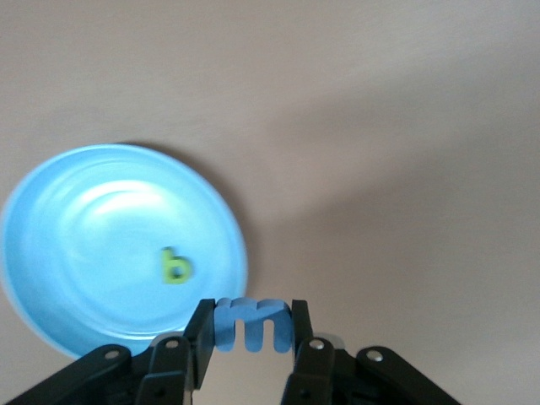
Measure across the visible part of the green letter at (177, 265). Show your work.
True span: about 2.6 cm
Edge pixels: (162, 265), (191, 265)
Apparent span = 191 - 162 = 29 px
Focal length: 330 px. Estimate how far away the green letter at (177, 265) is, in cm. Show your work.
Depth = focal length * true span / apparent span = 330 * 2.6 / 29 = 29.6 cm
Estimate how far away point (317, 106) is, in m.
0.265
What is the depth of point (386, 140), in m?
0.272
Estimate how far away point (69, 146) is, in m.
0.270
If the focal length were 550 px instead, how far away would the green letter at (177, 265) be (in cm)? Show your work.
Depth = focal length * true span / apparent span = 550 * 2.6 / 29 = 49.3 cm
